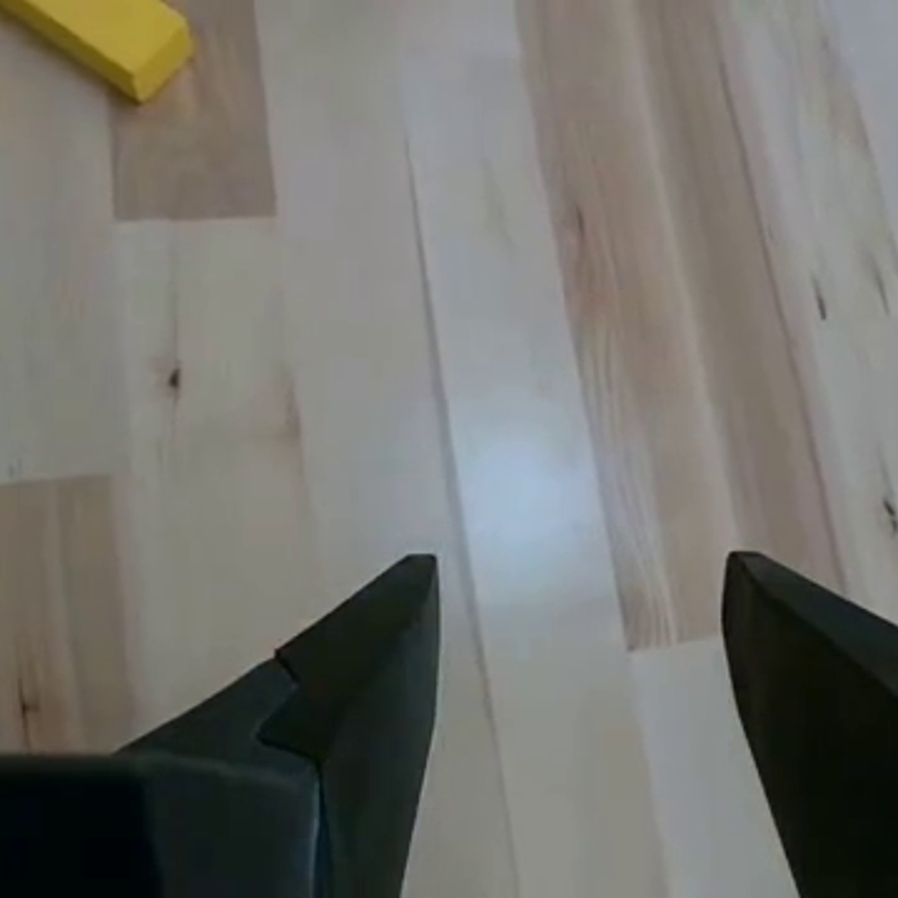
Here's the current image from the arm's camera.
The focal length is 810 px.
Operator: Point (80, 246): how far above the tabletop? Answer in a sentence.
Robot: Relative to the tabletop, the height of point (80, 246) is 0 mm.
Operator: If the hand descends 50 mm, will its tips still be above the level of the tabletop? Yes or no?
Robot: Yes.
